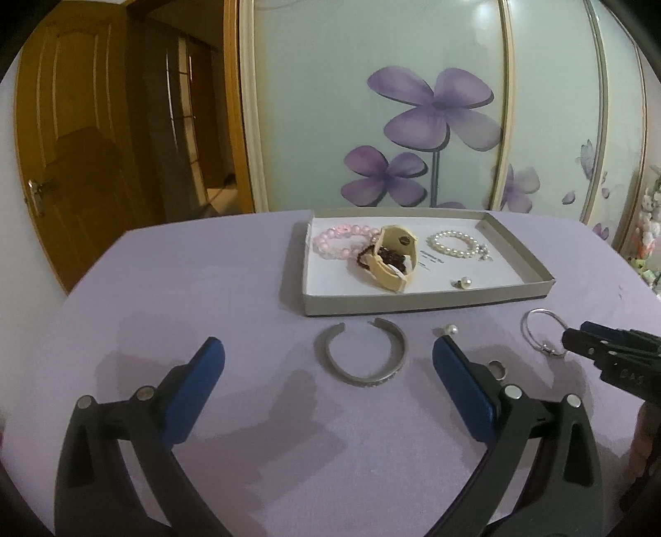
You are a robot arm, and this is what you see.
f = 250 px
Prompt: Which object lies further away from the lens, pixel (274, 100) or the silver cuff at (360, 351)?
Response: pixel (274, 100)

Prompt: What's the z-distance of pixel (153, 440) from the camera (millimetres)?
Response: 44

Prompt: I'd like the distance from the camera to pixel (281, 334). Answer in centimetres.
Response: 21.3

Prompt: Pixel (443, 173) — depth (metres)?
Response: 0.717

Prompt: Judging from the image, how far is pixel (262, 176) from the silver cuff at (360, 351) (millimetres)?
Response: 638

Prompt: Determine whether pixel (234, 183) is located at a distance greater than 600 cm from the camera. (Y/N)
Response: N

